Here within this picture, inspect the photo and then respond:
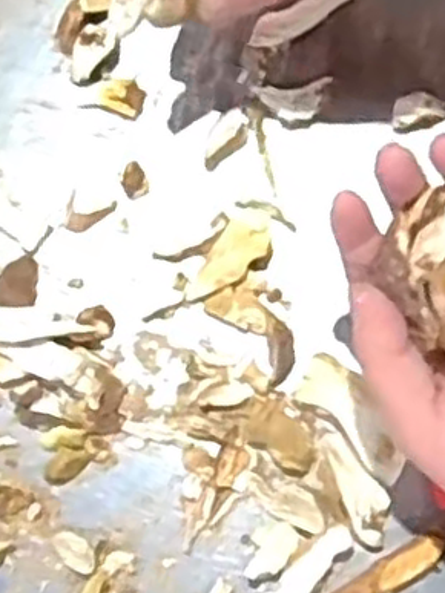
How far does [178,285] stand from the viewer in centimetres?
38.8

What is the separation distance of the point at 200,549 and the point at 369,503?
0.066m

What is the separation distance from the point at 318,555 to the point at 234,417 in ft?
0.200

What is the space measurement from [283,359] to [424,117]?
0.378 ft

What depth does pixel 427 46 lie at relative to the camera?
0.409m

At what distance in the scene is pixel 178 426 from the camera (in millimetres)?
374

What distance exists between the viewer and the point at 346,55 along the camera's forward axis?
0.407m

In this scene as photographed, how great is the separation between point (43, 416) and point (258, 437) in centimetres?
8.6

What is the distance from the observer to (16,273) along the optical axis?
393 millimetres

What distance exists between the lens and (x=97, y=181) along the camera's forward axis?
404 mm

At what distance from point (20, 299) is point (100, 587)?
118 millimetres

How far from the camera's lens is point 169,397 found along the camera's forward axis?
379 mm

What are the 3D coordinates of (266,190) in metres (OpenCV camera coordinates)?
(0.018, -0.043, 0.393)

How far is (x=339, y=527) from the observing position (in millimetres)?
354

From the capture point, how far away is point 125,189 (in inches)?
15.81

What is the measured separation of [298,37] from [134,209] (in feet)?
0.326

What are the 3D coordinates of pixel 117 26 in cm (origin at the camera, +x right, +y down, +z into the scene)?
(-4.5, -11.5, 41.7)

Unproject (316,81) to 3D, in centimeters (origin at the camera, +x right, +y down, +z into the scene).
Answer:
(3.9, -8.8, 40.2)
